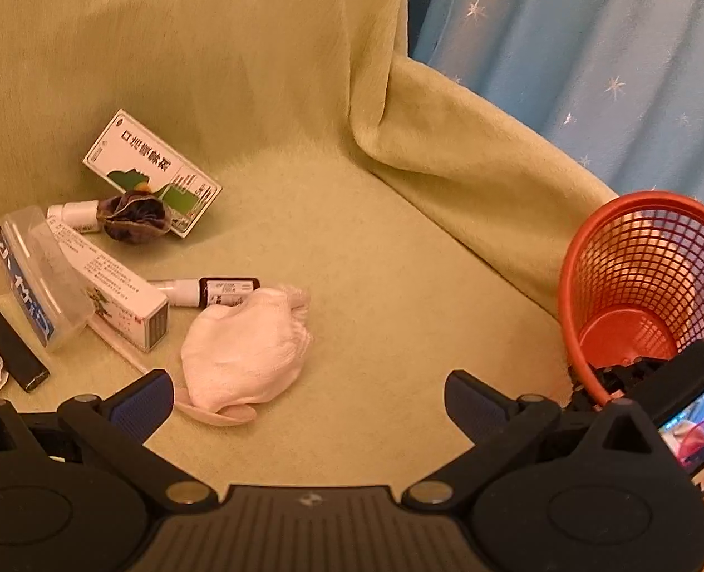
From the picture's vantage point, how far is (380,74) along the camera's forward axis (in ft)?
1.658

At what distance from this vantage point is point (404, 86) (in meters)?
0.515

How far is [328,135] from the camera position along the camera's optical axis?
0.559m

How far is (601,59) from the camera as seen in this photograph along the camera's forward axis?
1.453ft

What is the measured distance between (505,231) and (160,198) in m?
0.401

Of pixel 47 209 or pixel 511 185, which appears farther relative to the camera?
pixel 511 185

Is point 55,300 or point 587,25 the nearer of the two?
point 55,300

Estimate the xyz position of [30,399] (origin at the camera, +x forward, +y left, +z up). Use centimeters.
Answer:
(19.8, 19.6, -7.2)

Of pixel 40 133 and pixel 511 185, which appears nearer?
pixel 40 133

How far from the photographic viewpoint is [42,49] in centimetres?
19.1

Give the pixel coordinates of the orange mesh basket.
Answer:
[666, 274]

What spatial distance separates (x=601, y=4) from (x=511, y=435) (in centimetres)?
63.3

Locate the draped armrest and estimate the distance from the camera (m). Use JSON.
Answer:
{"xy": [477, 180], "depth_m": 0.498}

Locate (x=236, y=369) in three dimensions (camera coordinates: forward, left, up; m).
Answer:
(0.240, 0.068, -0.050)

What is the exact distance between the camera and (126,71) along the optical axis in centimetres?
26.5

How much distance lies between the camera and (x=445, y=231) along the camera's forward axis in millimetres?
545

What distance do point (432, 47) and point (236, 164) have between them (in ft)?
1.273

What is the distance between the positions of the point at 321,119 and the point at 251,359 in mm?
393

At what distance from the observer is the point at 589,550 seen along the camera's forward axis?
0.045 metres
